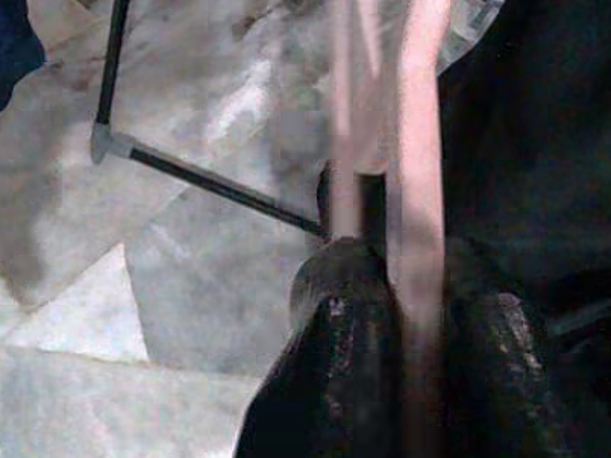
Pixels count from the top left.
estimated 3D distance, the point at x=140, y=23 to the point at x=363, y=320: 0.971 meters
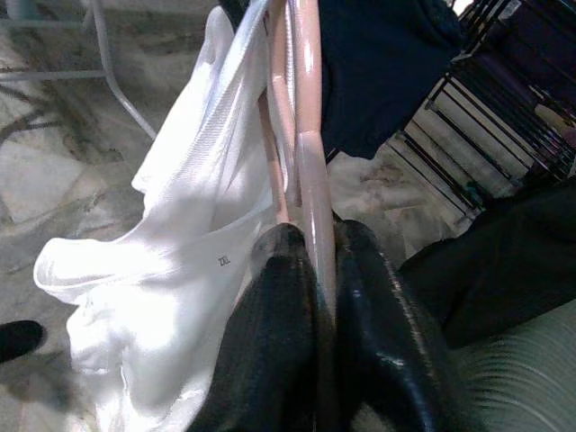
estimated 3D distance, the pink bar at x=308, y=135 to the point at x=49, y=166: 1.018 meters
